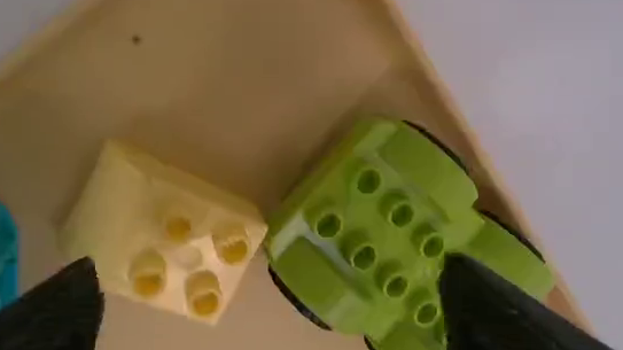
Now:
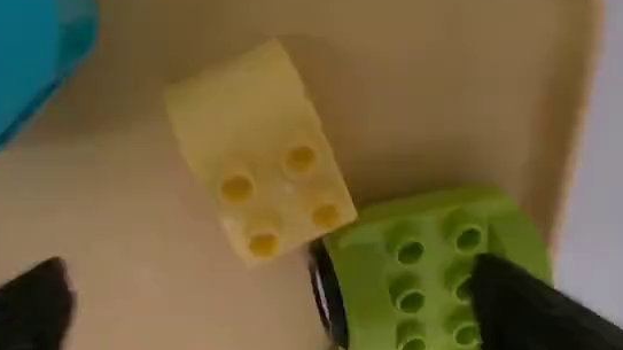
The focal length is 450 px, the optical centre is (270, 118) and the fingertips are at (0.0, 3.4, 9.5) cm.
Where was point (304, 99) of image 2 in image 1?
[150, 182]
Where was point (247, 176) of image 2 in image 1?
[143, 273]
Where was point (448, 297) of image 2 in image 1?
[393, 230]
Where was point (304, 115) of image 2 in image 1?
[158, 193]
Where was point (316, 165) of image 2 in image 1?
[195, 223]
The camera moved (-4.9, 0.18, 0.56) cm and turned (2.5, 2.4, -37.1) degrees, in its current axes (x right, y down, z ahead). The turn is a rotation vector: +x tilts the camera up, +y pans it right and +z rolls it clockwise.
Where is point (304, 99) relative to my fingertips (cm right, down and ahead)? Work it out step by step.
Match in image 1: (150, 182)
Lens distortion: small
Corrected for the turn = (150, 182) rotated by (-2.5, -2.4, 37.1) degrees = (110, 109)
Parallax in x = 110 - 304 = -194 px
Pixels from centre = 110 - 270 = -160 px
Depth = (focal length × move right - pixels from centre × move ahead) / parallax = (450 × (-4.9) - (-160) × 0.56) / (-194) = (-2205 - (-89.6)) / (-194) = -2115.4 / (-194) = 10.9 cm
Right of the camera = (x - centre x) × depth / focal length = (304 - 270) × 10.9 / 450 = 0.8 cm
Down from the camera = (y - centre y) × depth / focal length = (99 - 118) × 10.9 / 450 = -0.5 cm
Offset = (right, down, depth) - fingertips = (0.8, -0.5, 10.9) - (0.0, 3.4, 9.5) = (0.8, -3.9, 1.4) cm
Would closing now pinch that exact spot? no
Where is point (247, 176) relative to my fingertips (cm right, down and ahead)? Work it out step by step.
Match in image 1: (143, 273)
Lens distortion: small
Corrected for the turn = (143, 273) rotated by (-2.5, -2.4, 37.1) degrees = (46, 179)
Parallax in x = 46 - 247 = -201 px
Pixels from centre = 46 - 270 = -224 px
Depth = (focal length × move right - pixels from centre × move ahead) / parallax = (450 × (-4.9) - (-224) × 0.56) / (-201) = (-2205 - (-125.44)) / (-201) = -2079.56 / (-201) = 10.3 cm
Right of the camera = (x - centre x) × depth / focal length = (247 - 270) × 10.3 / 450 = -0.5 cm
Down from the camera = (y - centre y) × depth / focal length = (176 - 118) × 10.3 / 450 = 1.3 cm
Offset = (right, down, depth) - fingertips = (-0.5, 1.3, 10.3) - (0.0, 3.4, 9.5) = (-0.5, -2.1, 0.8) cm
Would closing now pinch that exact spot? no
